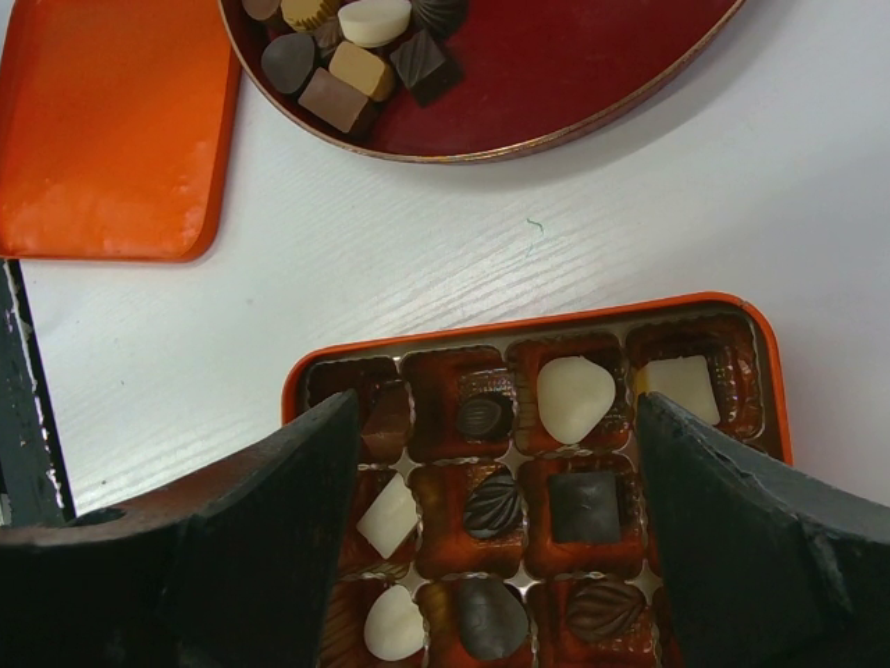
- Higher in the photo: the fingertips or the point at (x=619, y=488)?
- The fingertips
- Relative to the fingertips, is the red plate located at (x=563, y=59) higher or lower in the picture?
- Higher
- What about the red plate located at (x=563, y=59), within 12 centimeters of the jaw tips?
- No
